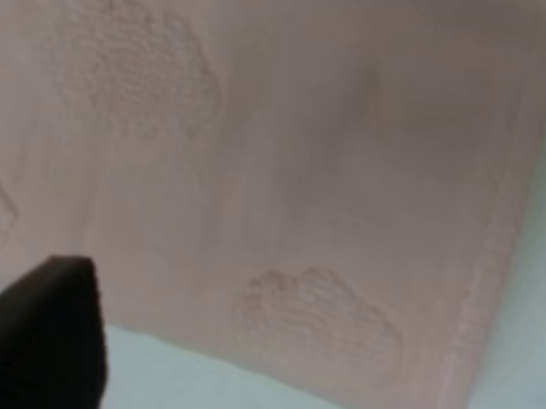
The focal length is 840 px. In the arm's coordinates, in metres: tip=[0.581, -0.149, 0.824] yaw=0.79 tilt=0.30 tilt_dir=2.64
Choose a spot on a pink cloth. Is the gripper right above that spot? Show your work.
Pink cloth: pixel (252, 79)
Spot straight below the gripper: (418, 201)
Offset right in the image ≈ -0.035 m
Offset up in the image ≈ 0.025 m
Image right, in the arm's axes = (cos(yaw), sin(yaw)) = (cos(0.79), sin(0.79)) = (0.704, 0.710)
Image up, in the arm's axes = (-sin(yaw), cos(yaw)) = (-0.710, 0.704)
Move = offset right * image right + offset up * image up = -0.035 * (0.704, 0.710) + 0.025 * (-0.710, 0.704) = (-0.042, -0.007) m
New position = tip + move = (0.581, -0.149) + (-0.042, -0.007) = (0.539, -0.156) m
Distance to move = sqrt((-0.042)^2 + (-0.007)^2) = 0.043 m
Lined up (within 0.02 m)? 0.043 >= 0.02, so no
